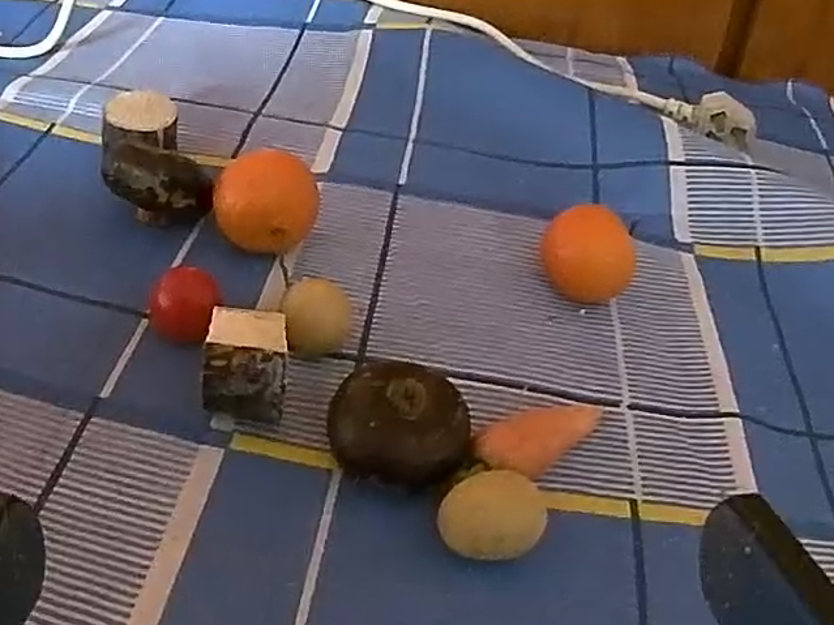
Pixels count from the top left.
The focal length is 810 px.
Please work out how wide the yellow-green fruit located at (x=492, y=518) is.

roughly 2.9 centimeters

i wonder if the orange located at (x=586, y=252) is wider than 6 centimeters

nope

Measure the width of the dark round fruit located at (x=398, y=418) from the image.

roughly 4.2 centimeters

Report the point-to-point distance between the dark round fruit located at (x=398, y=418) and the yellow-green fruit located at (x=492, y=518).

roughly 4.0 centimeters

